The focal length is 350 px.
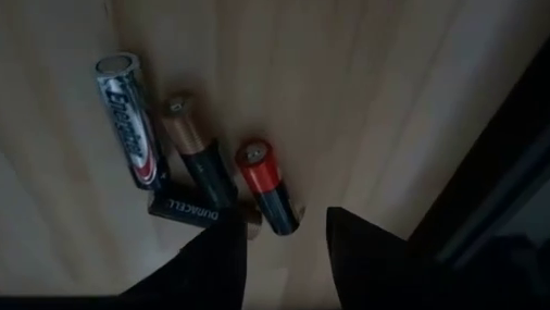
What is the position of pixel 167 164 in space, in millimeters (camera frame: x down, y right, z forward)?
(4, -42, 134)

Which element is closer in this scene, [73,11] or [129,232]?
[73,11]

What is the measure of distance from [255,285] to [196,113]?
143 mm

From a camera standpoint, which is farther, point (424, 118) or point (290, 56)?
point (424, 118)

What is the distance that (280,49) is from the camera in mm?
112

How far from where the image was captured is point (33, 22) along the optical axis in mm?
95

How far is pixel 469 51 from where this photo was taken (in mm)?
122

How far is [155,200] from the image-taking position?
0.138 m

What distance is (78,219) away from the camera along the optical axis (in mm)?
158

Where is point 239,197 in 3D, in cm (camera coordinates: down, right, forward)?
(1.9, -1.6, 15.8)

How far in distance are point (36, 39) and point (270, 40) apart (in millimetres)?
70

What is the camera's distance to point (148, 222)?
0.544ft

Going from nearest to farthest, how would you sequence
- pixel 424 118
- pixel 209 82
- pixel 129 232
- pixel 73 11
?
1. pixel 73 11
2. pixel 209 82
3. pixel 424 118
4. pixel 129 232

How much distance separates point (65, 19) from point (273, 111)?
71 millimetres

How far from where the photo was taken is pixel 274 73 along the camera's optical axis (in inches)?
4.65

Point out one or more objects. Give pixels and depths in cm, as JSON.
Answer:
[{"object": "red-tipped battery", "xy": [267, 188], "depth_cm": 13.5}]

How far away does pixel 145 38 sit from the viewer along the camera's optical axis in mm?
104

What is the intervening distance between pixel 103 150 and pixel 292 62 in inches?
3.11
